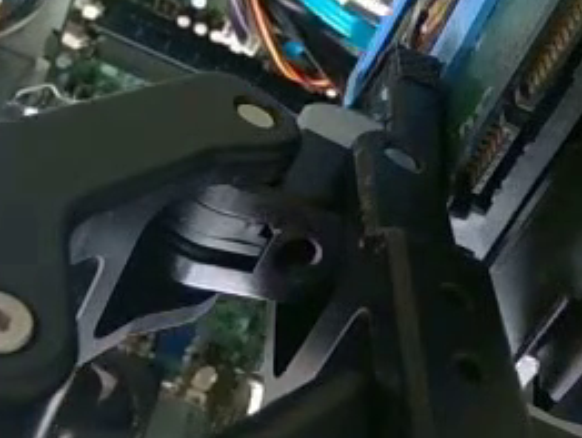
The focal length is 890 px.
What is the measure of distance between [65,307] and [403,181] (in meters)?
0.05

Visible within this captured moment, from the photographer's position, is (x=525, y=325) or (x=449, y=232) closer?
(x=449, y=232)

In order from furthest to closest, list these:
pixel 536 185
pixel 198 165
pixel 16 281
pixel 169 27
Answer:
pixel 169 27 → pixel 536 185 → pixel 198 165 → pixel 16 281

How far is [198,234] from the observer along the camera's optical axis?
10.8 cm

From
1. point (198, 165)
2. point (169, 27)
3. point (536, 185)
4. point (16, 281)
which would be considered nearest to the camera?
point (16, 281)

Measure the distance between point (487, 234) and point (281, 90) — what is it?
0.34 meters

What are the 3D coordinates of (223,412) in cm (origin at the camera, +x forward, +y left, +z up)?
(56.3, 4.0, -12.0)

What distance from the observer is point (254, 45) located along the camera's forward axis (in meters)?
0.44

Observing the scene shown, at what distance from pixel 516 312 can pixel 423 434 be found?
61 mm

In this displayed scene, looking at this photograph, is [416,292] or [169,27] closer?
[416,292]

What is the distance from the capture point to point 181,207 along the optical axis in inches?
4.05

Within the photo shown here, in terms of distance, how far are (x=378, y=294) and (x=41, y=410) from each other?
3.6 cm

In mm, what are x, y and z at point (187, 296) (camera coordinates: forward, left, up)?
(111, 12, -9)

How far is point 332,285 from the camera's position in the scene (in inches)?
4.47

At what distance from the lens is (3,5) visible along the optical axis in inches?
18.26

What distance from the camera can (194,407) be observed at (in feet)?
1.83

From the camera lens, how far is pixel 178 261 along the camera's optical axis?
108 millimetres

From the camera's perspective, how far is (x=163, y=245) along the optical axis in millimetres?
106

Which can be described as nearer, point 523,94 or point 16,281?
point 16,281

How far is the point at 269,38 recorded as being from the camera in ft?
1.33

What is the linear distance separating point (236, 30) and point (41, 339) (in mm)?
356

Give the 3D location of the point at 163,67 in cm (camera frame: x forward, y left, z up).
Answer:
(45.1, 6.2, 7.6)
